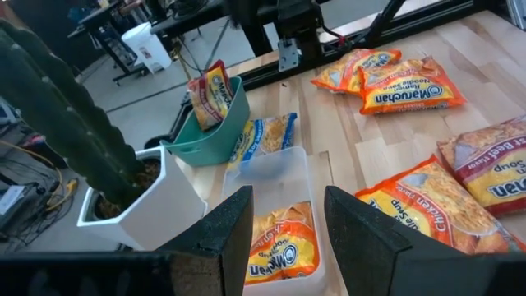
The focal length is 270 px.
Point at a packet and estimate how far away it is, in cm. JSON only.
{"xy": [409, 85], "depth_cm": 42.2}
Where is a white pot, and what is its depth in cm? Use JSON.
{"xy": [168, 208], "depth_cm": 35.0}
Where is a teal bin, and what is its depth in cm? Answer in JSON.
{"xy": [203, 148], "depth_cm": 48.9}
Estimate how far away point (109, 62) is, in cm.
530.7
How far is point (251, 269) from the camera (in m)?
0.30
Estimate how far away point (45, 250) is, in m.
2.09
